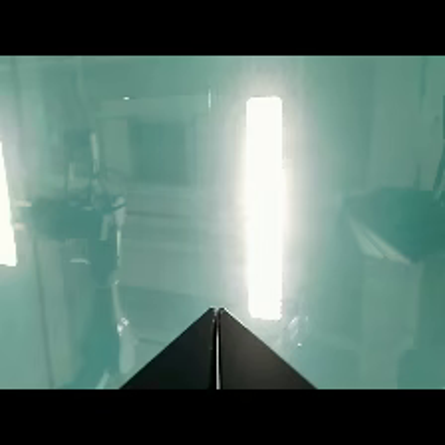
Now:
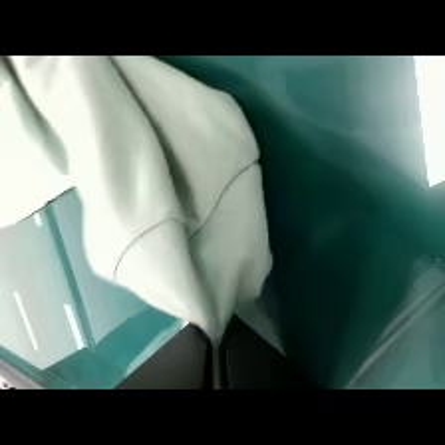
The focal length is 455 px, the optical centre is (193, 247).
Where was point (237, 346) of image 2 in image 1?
on the gripper
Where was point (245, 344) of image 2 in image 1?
on the gripper
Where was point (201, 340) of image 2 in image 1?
on the gripper
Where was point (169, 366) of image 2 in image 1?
on the gripper
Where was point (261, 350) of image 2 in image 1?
on the gripper
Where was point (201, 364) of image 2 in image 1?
on the gripper
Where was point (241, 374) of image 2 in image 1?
on the gripper
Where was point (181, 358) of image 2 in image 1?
on the gripper
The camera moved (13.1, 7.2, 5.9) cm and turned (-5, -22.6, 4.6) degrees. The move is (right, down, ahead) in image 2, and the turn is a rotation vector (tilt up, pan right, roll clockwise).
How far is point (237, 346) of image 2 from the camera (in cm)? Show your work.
Match in image 1: it moves with the camera, so can't triangulate
Estimated depth ≈ 13.0 cm
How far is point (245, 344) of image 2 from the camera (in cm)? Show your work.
Match in image 1: it moves with the camera, so can't triangulate
Estimated depth ≈ 13.0 cm
